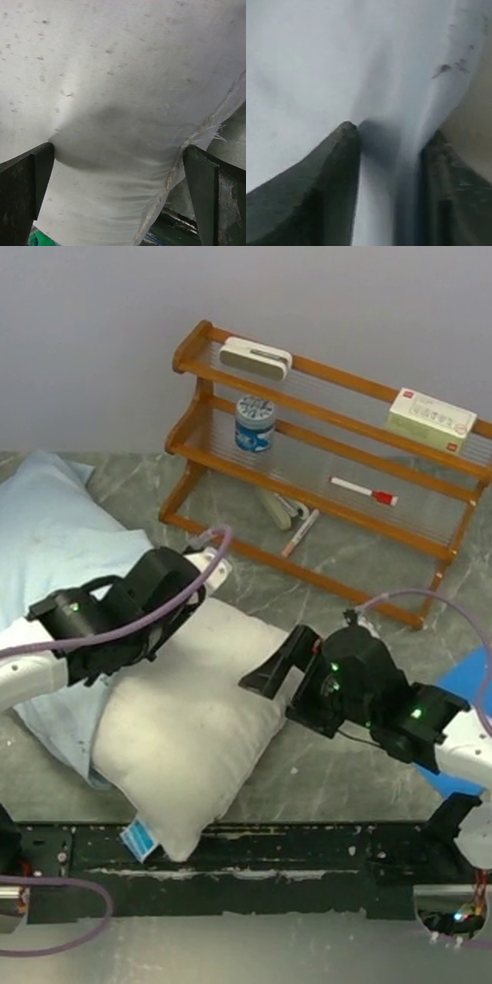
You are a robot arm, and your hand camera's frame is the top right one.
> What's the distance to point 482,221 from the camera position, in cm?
7.7 cm or so.
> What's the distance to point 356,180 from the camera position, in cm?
14.0 cm or so.
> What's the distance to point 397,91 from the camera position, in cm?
13.3 cm or so.
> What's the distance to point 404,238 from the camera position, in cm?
13.5 cm or so.
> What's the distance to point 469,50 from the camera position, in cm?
12.7 cm or so.
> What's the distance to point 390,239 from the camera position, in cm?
13.8 cm or so.
